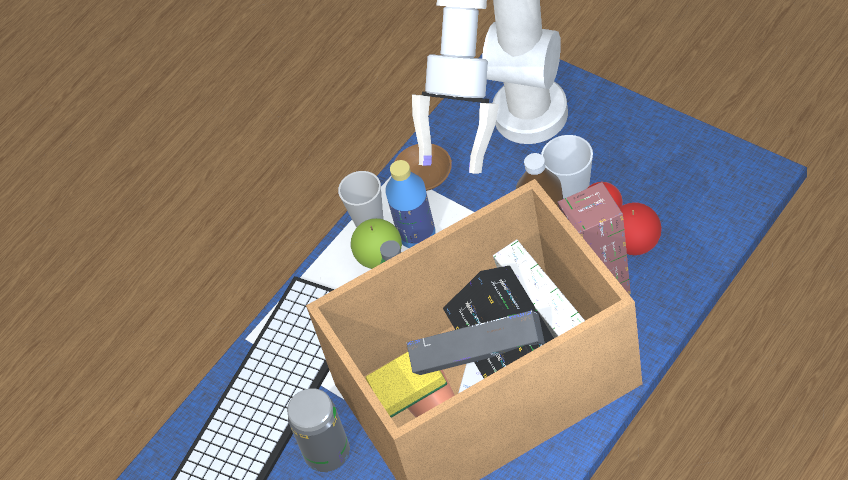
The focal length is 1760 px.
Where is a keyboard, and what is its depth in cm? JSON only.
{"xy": [261, 395], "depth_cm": 264.8}
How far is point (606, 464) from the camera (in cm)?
340.8
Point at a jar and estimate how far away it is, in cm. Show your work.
Position in the image: (318, 430)
Edges: (296, 439), (340, 420)
Size in pixels = √((340 - 296)² + (439 - 420)²) = 48 px
Physical size ≈ 6.6 cm
Distance = focal length × physical size / size in pixels = 1760 × 6.6 / 48 = 242.0 cm
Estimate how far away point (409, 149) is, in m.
2.873
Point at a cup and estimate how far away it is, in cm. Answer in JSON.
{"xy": [569, 162], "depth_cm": 280.1}
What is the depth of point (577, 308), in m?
2.650
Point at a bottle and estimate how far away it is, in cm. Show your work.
Position in the image: (409, 205)
Edges: (390, 207), (427, 198)
Size in pixels = √((427 - 390)² + (207 - 198)²) = 38 px
Physical size ≈ 5.8 cm
Distance = focal length × physical size / size in pixels = 1760 × 5.8 / 38 = 268.6 cm
